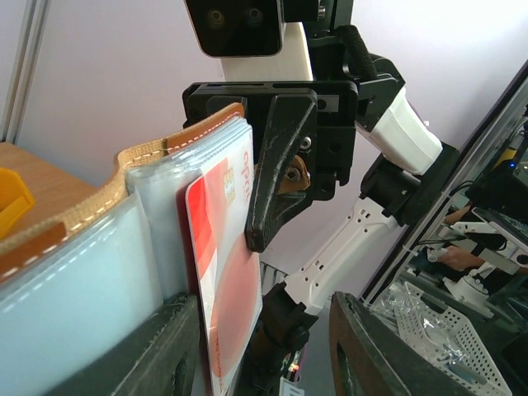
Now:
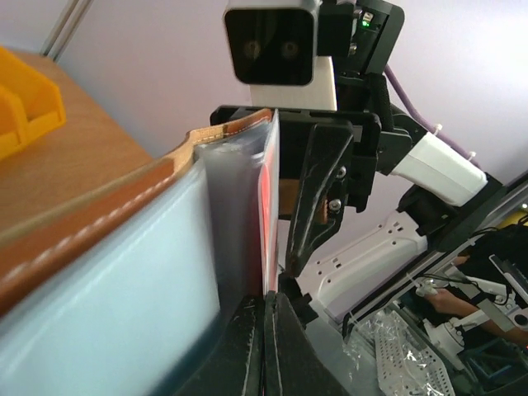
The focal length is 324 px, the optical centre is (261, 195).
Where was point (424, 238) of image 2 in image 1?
[391, 217]
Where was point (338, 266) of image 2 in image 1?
[321, 267]
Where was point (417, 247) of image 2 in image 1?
[388, 228]
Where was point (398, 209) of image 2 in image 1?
[361, 196]
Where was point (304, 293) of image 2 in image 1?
[297, 302]
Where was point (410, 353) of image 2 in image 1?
[426, 321]
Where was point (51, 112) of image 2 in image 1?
[17, 198]
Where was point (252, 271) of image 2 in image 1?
moved
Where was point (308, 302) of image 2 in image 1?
[304, 310]
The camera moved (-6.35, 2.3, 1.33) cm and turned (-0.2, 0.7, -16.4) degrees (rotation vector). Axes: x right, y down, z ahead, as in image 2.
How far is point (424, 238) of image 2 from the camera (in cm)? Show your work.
Same point in image 1: (391, 217)
Lens distortion: small
With the camera's turn undone = (391, 217) rotated by (0.2, -0.7, 16.4) degrees = (375, 251)
Disparity in x = 375 - 424 = -49 px
Pixels from centre = 375 - 261 = 114 px
Depth = (focal length * move right - pixels from centre * move ahead) / disparity = (324 * (-6.35) - 114 * 1.33) / (-49) = (-2057.4 - 151.62) / (-49) = -2209.02 / (-49) = 45.1 cm
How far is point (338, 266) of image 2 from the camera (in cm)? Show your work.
Same point in image 1: (321, 267)
Lens distortion: small
With the camera's turn undone = (321, 267) rotated by (0.2, -0.7, 16.4) degrees = (294, 279)
Disparity in x = 294 - 338 = -44 px
Pixels from centre = 294 - 261 = 33 px
Depth = (focal length * move right - pixels from centre * move ahead) / disparity = (324 * (-6.35) - 33 * 1.33) / (-44) = (-2057.4 - 43.89) / (-44) = -2101.29 / (-44) = 47.8 cm
